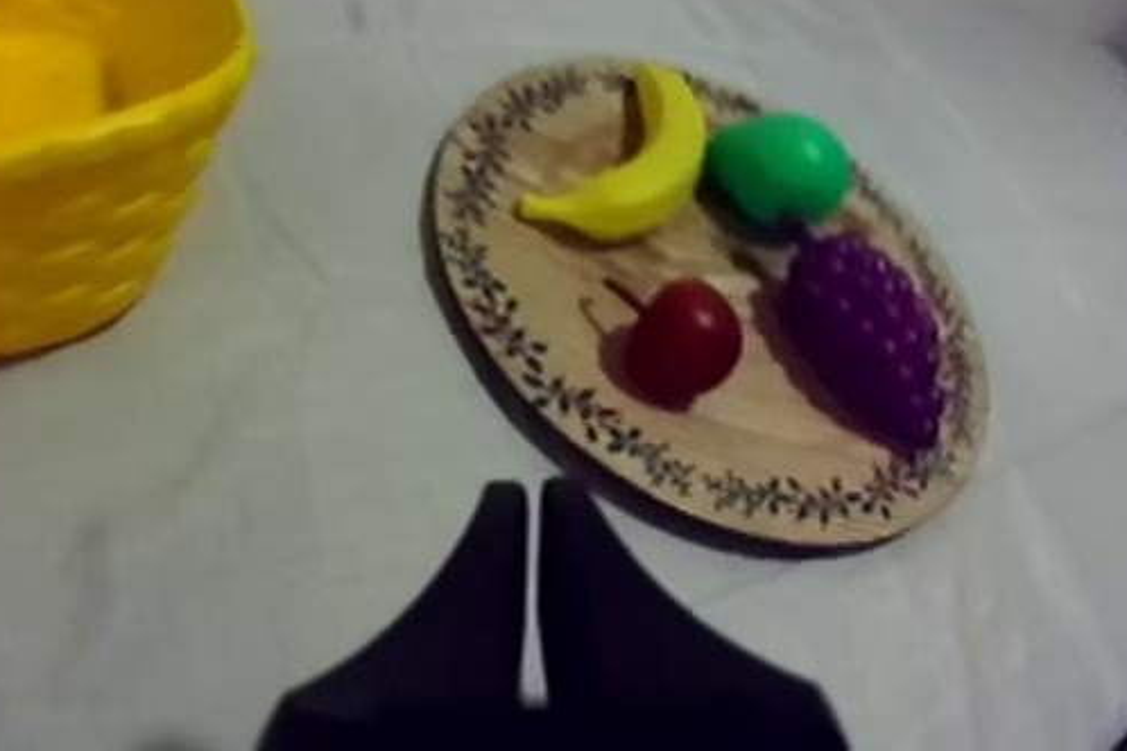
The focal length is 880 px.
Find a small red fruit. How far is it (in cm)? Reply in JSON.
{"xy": [682, 347], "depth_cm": 35.3}
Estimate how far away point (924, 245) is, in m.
0.508
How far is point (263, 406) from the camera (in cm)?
32.0
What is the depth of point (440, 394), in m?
0.348
